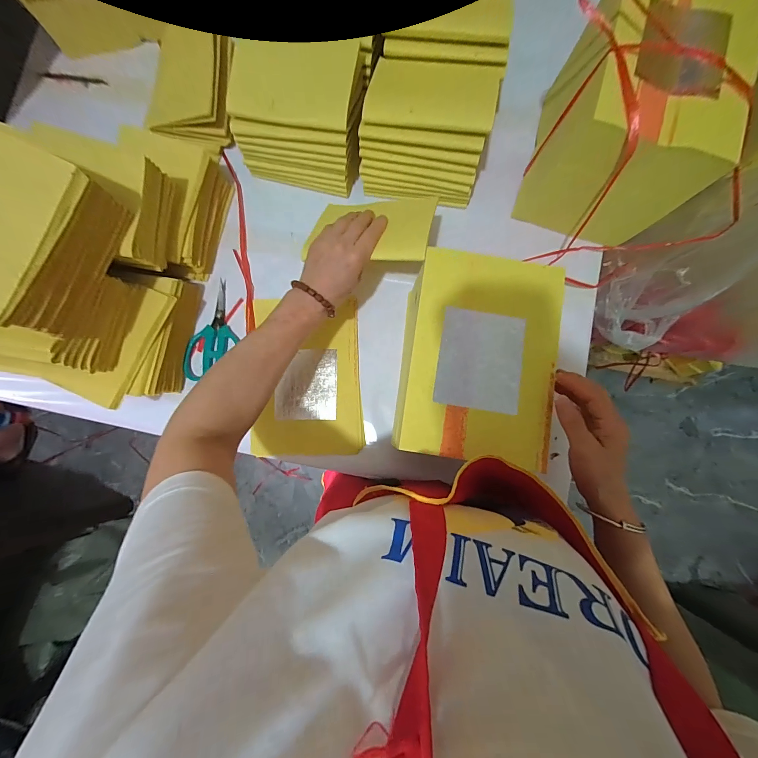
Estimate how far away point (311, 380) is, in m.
0.462
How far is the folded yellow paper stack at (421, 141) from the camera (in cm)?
44.6
